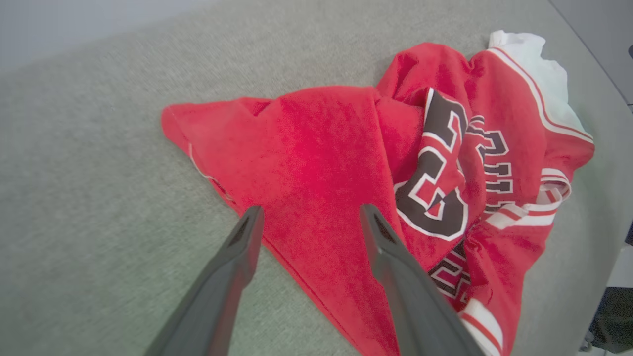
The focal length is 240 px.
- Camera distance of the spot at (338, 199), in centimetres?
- 15.4 cm or so.
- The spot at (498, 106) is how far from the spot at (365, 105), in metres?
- Approximately 0.159 m.
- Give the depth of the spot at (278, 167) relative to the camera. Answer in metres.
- 0.154 m, roughly.
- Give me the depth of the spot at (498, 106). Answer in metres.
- It's 0.218 m away.
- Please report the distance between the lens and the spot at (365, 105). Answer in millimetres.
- The spot at (365, 105) sits about 146 mm away.
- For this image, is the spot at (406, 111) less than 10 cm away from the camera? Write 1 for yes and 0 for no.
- 0
